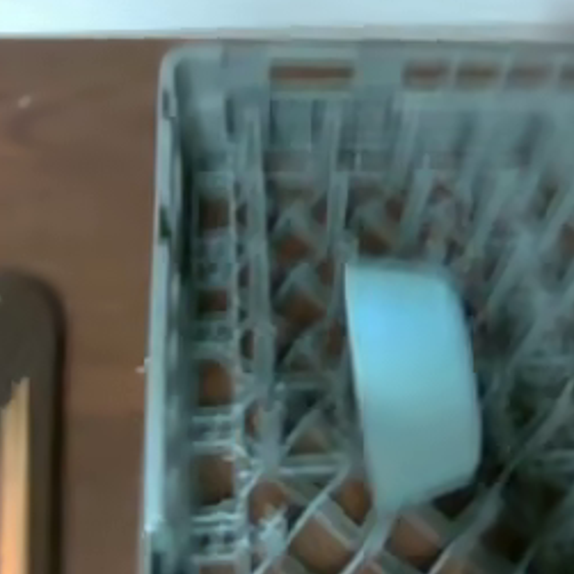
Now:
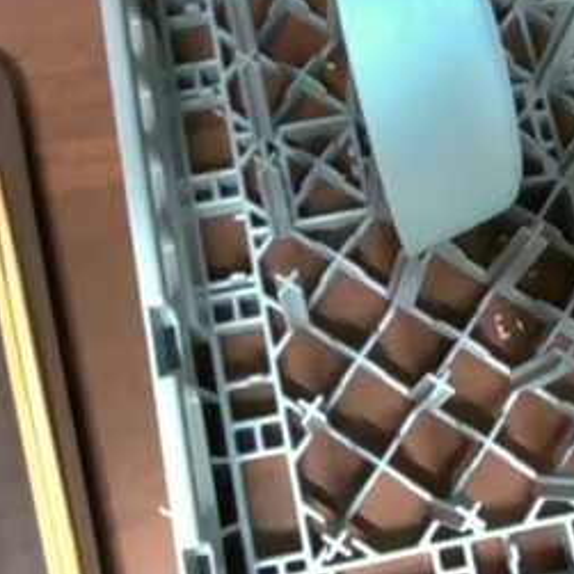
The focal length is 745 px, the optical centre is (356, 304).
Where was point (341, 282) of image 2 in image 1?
[311, 530]
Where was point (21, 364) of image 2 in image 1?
[5, 570]
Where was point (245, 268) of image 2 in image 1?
[230, 505]
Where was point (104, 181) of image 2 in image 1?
[123, 408]
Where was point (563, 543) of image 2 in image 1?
out of view
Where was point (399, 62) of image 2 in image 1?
[390, 365]
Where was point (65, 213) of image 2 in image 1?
[75, 433]
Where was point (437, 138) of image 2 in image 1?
[414, 426]
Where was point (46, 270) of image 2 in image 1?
[47, 483]
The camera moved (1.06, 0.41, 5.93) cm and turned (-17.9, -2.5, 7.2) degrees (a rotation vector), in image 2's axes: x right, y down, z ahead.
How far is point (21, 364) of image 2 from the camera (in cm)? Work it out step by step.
Match in image 1: (5, 570)
Lens distortion: small
Without the rotation = (5, 570) rotated by (17.9, 2.5, -7.2) degrees = (84, 361)
Disparity in x = 84 - 21 = 63 px
Pixels from centre = 84 - 356 = -272 px
Depth = (focal length × move right - pixels from centre × move ahead) / disparity = (745 × 1.06 - (-272) × 5.93) / 63 = (789.7 - (-1612.96)) / 63 = 2402.66 / 63 = 38.1 cm
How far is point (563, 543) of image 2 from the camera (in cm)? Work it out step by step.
Match in image 1: out of view, so can't triangulate
Estimated depth ≈ 36.5 cm
